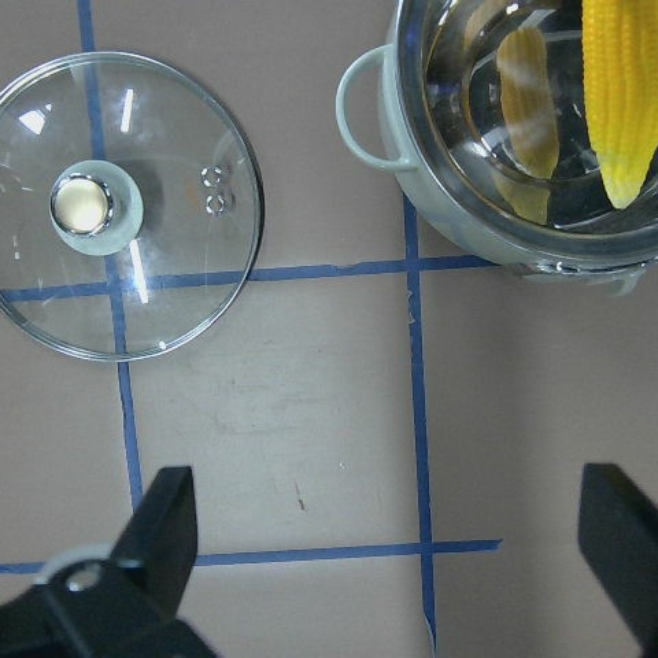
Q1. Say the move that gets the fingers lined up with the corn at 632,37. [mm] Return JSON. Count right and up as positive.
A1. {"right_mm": 123, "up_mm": 143}

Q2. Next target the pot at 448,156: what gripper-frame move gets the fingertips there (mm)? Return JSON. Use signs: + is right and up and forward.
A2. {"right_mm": 46, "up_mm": 91, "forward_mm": 233}

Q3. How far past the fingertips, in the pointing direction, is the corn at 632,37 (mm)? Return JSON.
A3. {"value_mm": 179}

